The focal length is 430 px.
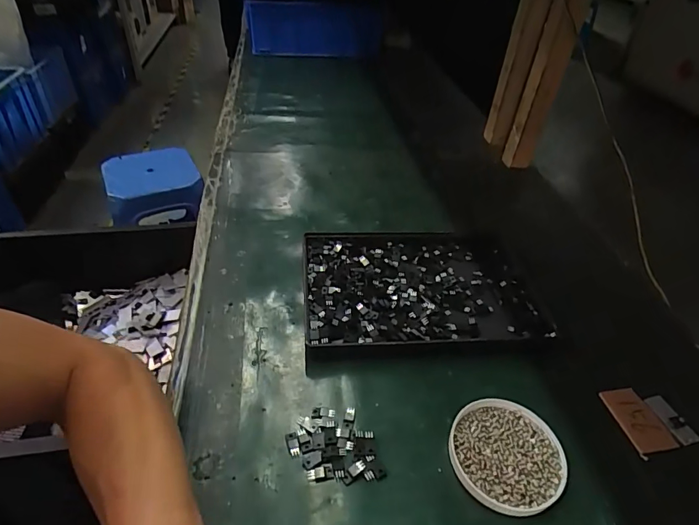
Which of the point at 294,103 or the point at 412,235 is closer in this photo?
the point at 412,235

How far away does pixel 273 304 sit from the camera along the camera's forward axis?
20.49 inches

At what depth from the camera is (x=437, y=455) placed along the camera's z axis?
38.5cm

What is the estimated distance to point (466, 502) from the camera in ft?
1.178

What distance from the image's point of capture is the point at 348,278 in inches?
20.82

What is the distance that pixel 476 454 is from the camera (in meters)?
0.385

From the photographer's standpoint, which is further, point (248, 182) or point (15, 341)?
point (248, 182)

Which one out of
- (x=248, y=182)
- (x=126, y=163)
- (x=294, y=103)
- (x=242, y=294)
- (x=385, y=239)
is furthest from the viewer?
(x=126, y=163)

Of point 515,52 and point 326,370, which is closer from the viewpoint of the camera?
point 326,370

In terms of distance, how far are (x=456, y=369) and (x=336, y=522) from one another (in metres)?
0.195

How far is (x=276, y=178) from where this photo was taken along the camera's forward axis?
28.97 inches

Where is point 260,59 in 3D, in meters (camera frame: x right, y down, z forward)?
(-0.294, -0.671, 1.424)

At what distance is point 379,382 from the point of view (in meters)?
0.442

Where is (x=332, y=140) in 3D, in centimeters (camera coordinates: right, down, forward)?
(-3.6, -25.7, 90.6)

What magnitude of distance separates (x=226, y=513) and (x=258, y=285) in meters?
0.262

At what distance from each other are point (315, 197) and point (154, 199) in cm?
82.8

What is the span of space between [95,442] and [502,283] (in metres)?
0.467

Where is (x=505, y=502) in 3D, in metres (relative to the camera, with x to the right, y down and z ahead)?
(0.130, 0.199, 0.357)

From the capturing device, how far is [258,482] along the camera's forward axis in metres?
0.362

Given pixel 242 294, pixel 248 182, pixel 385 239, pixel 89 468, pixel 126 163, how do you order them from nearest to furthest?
pixel 89 468 < pixel 242 294 < pixel 385 239 < pixel 248 182 < pixel 126 163

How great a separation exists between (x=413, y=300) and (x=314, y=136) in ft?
1.715

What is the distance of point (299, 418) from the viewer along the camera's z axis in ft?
1.341

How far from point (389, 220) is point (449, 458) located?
0.389 m
